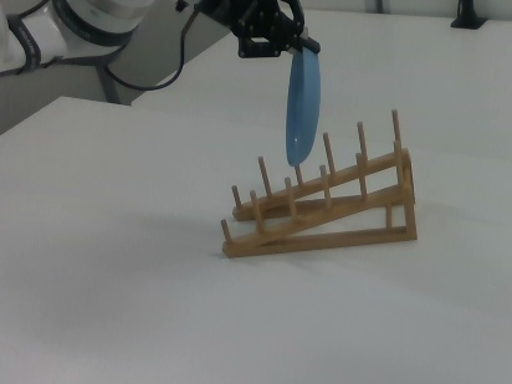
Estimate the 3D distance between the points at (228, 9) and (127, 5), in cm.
15.2
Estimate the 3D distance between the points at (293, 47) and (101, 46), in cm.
26.8
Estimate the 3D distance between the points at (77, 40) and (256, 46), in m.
0.250
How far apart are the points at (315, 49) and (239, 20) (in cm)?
11.3
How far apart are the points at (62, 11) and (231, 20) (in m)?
0.211
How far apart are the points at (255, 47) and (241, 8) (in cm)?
7.9
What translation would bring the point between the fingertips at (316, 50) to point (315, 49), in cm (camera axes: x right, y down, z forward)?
-0.1, 0.1, -1.4
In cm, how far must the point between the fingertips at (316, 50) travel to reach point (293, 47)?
3.4
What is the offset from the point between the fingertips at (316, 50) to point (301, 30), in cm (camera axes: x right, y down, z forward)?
-1.9, -2.3, -2.7
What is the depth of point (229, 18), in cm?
99.7
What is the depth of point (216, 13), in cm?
99.2
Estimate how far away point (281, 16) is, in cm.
104.9
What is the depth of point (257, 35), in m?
1.045
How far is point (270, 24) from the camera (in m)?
1.036
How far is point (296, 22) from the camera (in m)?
1.037
